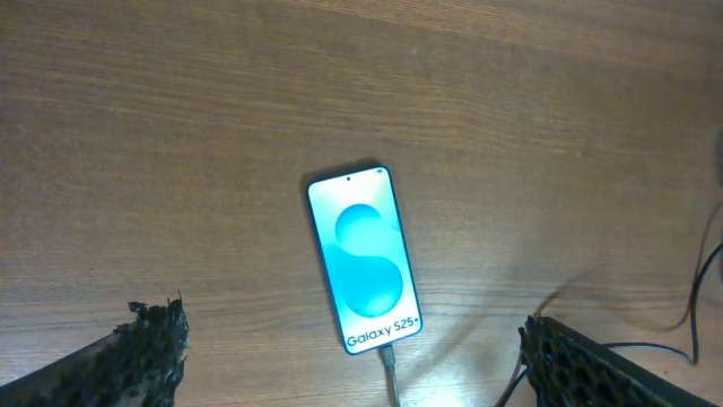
remaining stroke from the jaw tips to the phone @ <353, 201> - 21.3 centimetres
